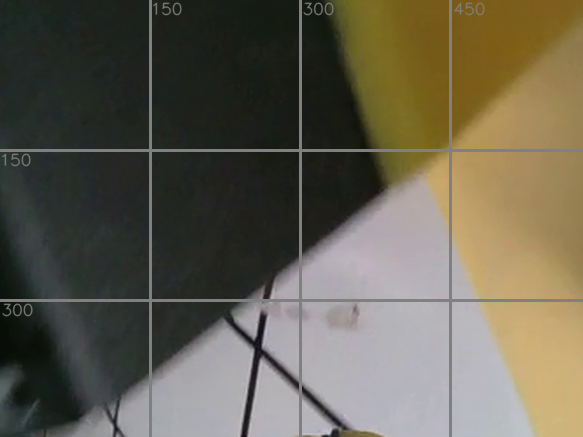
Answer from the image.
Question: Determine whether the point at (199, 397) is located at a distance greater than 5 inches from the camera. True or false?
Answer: true

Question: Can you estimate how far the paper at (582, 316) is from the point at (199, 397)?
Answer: approx 6.5 inches

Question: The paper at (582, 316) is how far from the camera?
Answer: Estimated at 5.0 inches.

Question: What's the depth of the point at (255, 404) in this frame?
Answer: The point at (255, 404) sits about 8.9 inches away.

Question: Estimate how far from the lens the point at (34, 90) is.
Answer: It's about 2.2 inches away.

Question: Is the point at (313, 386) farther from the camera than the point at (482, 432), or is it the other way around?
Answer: Probably the point at (313, 386).

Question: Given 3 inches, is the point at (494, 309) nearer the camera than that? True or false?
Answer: false

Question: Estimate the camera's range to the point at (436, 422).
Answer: 6.3 inches from the camera.

